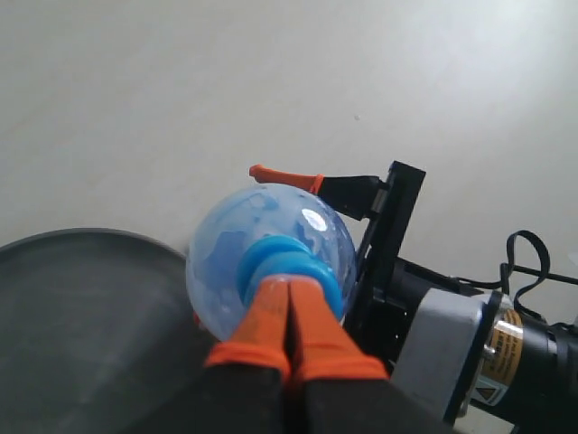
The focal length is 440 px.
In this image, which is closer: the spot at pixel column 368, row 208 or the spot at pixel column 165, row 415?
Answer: spot at pixel column 165, row 415
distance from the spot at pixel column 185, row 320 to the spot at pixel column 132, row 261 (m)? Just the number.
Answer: 0.06
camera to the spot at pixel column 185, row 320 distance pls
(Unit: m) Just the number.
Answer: 0.36
